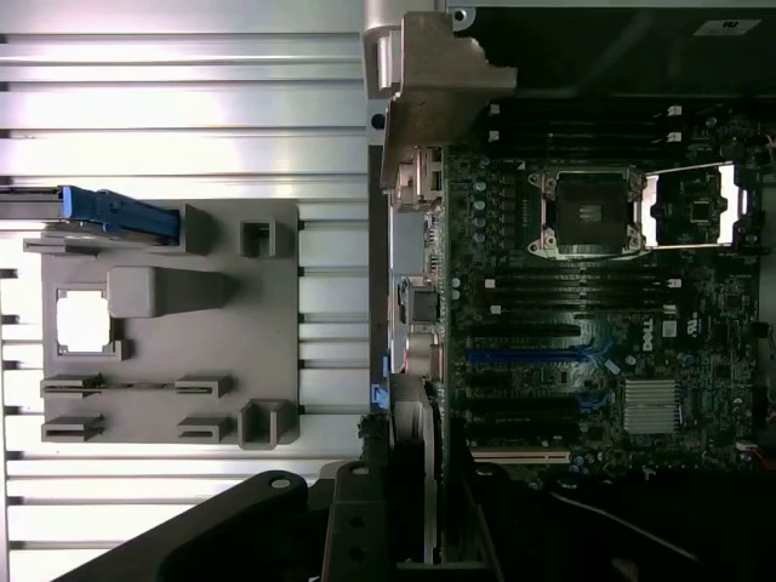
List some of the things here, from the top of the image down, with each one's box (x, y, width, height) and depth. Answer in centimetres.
silver metal bracket: [381, 12, 136, 176]; 10.4 cm
black RAM slot: [485, 99, 190, 30]; 38.3 cm
green computer motherboard: [429, 103, 342, 377]; 38.9 cm
black RAM slot: [506, 121, 156, 23]; 38.3 cm
black RAM slot: [501, 130, 160, 20]; 38.4 cm
black RAM slot: [491, 143, 175, 18]; 38.5 cm
blue computer component: [61, 186, 120, 58]; 28.1 cm
black RAM slot: [492, 266, 179, 13]; 38.8 cm
black RAM slot: [496, 276, 170, 14]; 38.7 cm
black RAM slot: [486, 287, 183, 14]; 38.7 cm
black RAM slot: [484, 293, 182, 16]; 38.9 cm
black RAM slot: [509, 302, 155, 12]; 38.9 cm
silver heat sink: [624, 380, 55, 55]; 38.8 cm

